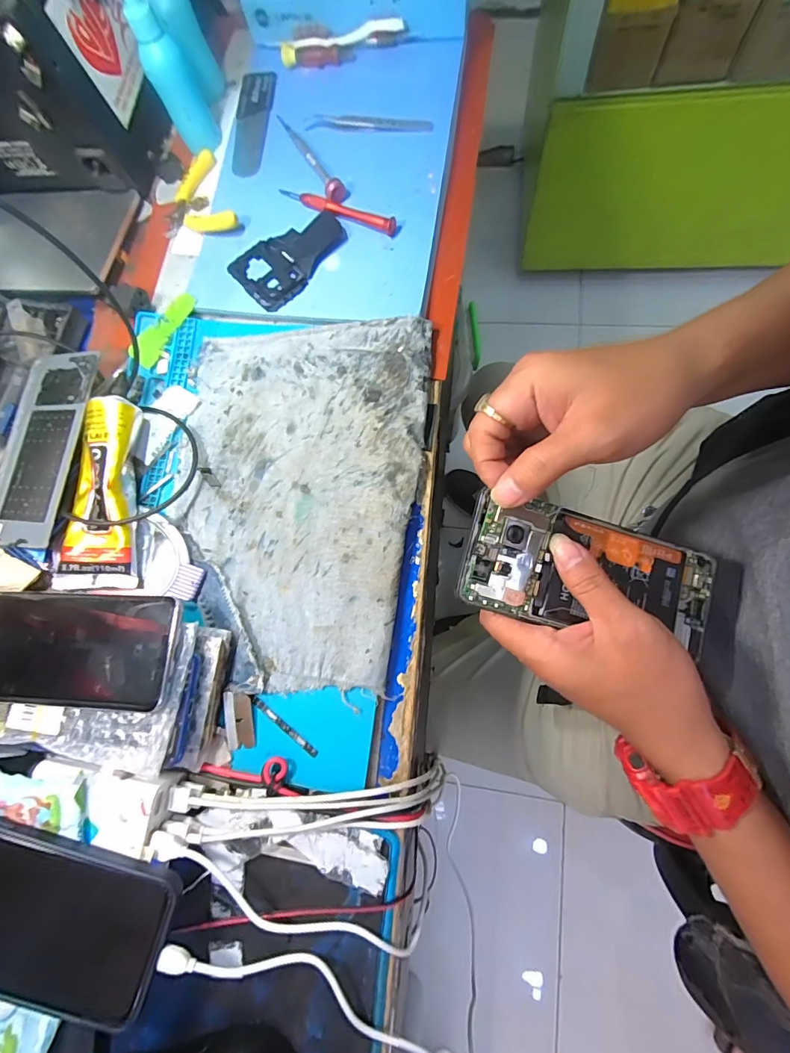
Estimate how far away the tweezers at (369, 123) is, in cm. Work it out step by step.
Edge pixels: (309, 122), (433, 126)
True size parallel to the image plane: about 11.1 cm
Size in the image = sqrt((433 - 309)^2 + (126 - 122)^2) = 124 px
Focal length: about 430 px
Distance from the camera = focal length * true size / size in the image = 430 * 11.1 / 124 = 38.5 cm
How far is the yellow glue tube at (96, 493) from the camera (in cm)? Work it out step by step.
Edge pixels: (99, 396), (95, 588)
True size parallel to the image plane: about 14.4 cm
Size in the image = sqrt((99 - 95)^2 + (588 - 396)^2) = 192 px
Distance from the camera = focal length * true size / size in the image = 430 * 14.4 / 192 = 32.2 cm
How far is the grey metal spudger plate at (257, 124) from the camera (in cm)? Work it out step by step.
Edge pixels: (262, 72), (241, 177)
True size parallel to the image plane: about 10.2 cm
Size in the image = sqrt((262 - 241)^2 + (177 - 72)^2) = 107 px
Distance from the camera = focal length * true size / size in the image = 430 * 10.2 / 107 = 41.0 cm
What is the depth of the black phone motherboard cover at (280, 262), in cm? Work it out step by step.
Edge pixels: (246, 293), (340, 222)
True size parallel to the image plane: about 10.1 cm
Size in the image = sqrt((340 - 246)^2 + (293 - 222)^2) = 118 px
Distance from the camera = focal length * true size / size in the image = 430 * 10.1 / 118 = 36.8 cm
